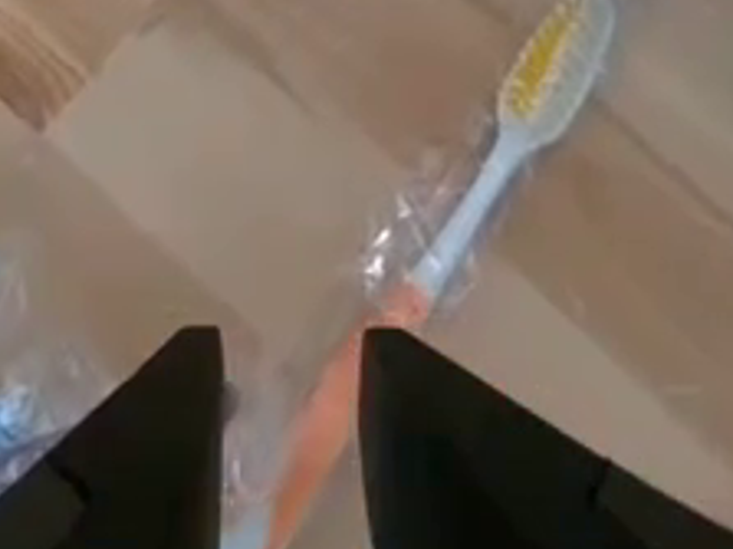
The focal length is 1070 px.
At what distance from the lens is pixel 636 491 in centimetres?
7.6

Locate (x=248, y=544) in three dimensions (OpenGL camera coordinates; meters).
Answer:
(-0.025, -0.054, -0.218)

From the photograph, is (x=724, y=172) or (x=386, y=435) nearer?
(x=386, y=435)

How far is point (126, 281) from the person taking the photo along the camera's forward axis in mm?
211

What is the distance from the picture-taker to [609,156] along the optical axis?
216 millimetres

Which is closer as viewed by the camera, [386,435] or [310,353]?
[386,435]

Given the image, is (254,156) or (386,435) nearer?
(386,435)

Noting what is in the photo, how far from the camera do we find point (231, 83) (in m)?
0.21

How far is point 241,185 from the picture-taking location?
211mm

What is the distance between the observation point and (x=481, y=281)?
0.22m

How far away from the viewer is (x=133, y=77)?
0.680ft

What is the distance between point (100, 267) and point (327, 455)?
0.06m

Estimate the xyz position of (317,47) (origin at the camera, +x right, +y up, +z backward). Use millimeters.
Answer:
(-10, 45, -209)

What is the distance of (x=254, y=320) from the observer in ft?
0.70

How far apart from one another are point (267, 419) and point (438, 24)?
0.09 m

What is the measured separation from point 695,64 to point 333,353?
89 mm

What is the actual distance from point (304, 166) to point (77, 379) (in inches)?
2.47

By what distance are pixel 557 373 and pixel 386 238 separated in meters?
0.04

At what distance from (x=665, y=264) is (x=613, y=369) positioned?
2.3 centimetres

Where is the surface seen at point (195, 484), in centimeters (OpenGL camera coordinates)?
(-1.2, -1.5, -7.5)

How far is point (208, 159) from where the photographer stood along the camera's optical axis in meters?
0.21
